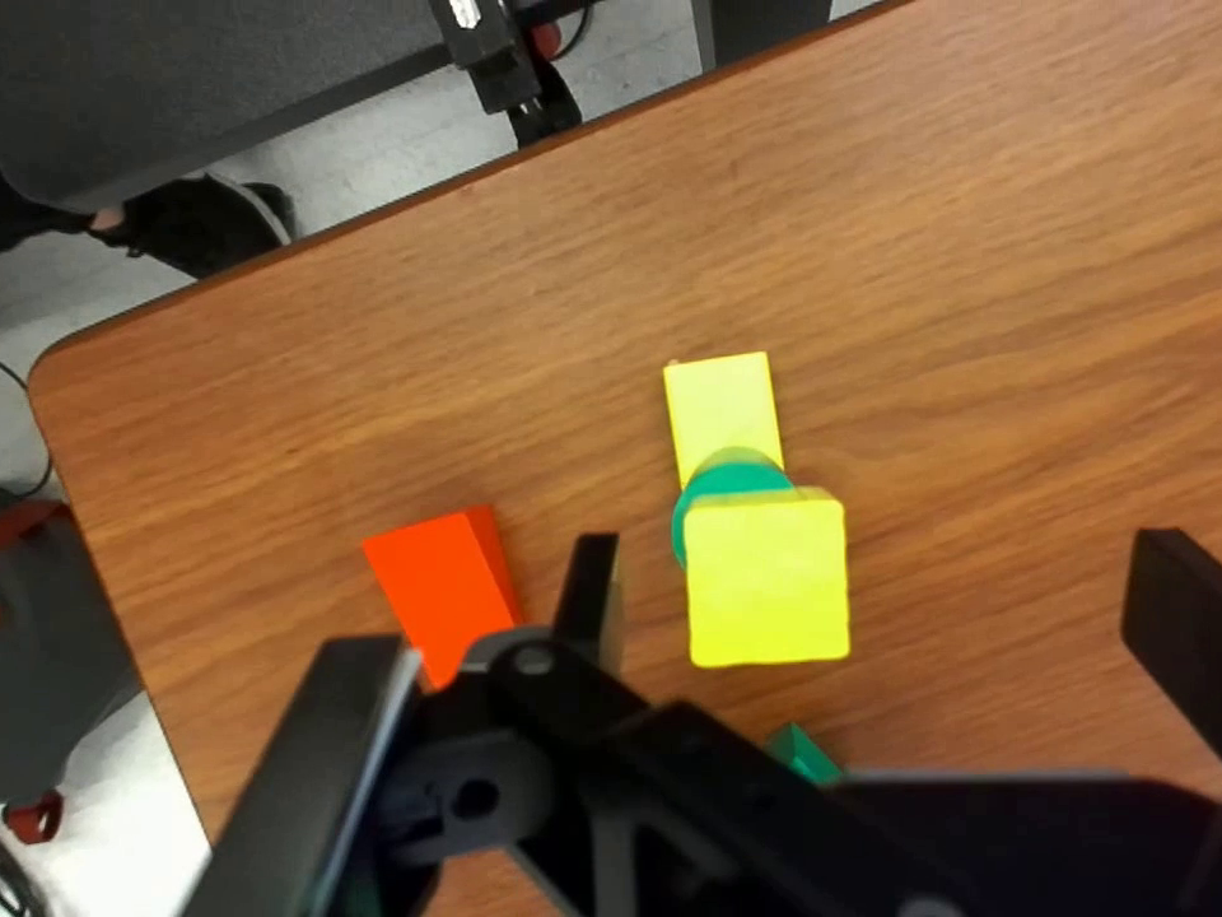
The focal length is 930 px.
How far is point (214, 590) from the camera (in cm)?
29.8
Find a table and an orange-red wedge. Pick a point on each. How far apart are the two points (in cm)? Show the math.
Table: pixel (1052, 254), depth: about 28.4 cm
Orange-red wedge: pixel (443, 578), depth: about 27.2 cm
Difference in the image plane: about 20.6 cm
Depth difference = 28.4 - 27.2 = 1.2 cm
Straight-line distance = sqrt(difference in the image plane^2 + depth difference^2) = sqrt(20.6^2 + 1.2^2) = 20.6 cm
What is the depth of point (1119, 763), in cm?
29.7
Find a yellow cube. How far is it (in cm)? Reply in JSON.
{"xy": [770, 585], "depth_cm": 19.1}
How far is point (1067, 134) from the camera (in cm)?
28.1
